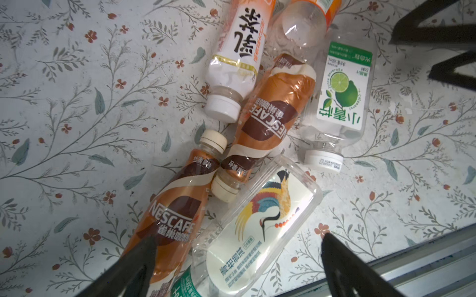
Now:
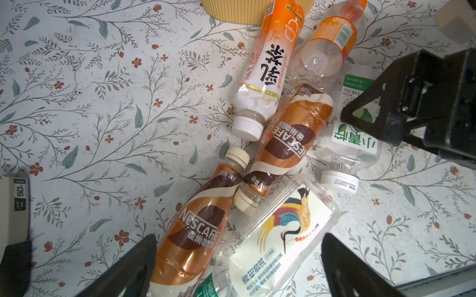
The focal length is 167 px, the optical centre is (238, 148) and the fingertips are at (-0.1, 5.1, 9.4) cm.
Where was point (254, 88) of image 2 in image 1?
[228, 61]
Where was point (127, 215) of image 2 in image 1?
[95, 211]
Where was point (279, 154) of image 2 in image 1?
[257, 136]
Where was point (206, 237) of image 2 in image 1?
[179, 230]
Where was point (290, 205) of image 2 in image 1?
[269, 189]
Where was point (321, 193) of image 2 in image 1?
[303, 174]
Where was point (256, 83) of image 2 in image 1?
[229, 55]
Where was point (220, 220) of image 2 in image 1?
[195, 211]
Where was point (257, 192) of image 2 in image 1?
[236, 178]
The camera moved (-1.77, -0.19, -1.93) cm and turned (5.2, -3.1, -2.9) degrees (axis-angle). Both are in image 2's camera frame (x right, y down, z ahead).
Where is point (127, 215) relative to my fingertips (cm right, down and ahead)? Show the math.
In image 1: (95, 211)
Lens distortion: small
With the camera's turn undone = (95, 211) rotated by (-5.2, 3.1, 2.9) degrees = (102, 219)
Disparity in x = 102 - 127 = -25 px
Pixels from centre = 102 - 238 = -136 px
Depth = (focal length · move right - pixels from centre · move ahead) / disparity = (167 · (-1.77) - (-136) · (-1.93)) / (-25) = (-295.59 - 262.48) / (-25) = -558.07 / (-25) = 22.3 cm
Right of the camera ≈ -14.9 cm
Down from the camera ≈ 8.3 cm
Offset = (right, down, depth) - fingertips = (-14.9, 8.3, 22.3) - (-0.1, 5.1, 9.4) = (-14.8, 3.2, 12.9) cm
Between the fingers? no
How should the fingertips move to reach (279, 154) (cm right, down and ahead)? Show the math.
In image 1: (257, 136)
Lens distortion: small
With the camera's turn undone = (257, 136) rotated by (-5.2, 3.1, 2.9) degrees = (266, 152)
Disparity in x = 266 - 279 = -13 px
Pixels from centre = 266 - 238 = 28 px
Depth = (focal length · move right - pixels from centre · move ahead) / disparity = (167 · (-1.77) - 28 · (-1.93)) / (-13) = (-295.59 - (-54.04)) / (-13) = -241.55 / (-13) = 18.6 cm
Right of the camera = (x - centre x) · depth / focal length = (279 - 238) · 18.6 / 167 = 4.6 cm
Down from the camera = (y - centre y) · depth / focal length = (154 - 148) · 18.6 / 167 = 0.7 cm
Offset = (right, down, depth) - fingertips = (4.6, 0.7, 18.6) - (-0.1, 5.1, 9.4) = (4.7, -4.4, 9.2) cm
Between the fingers? no
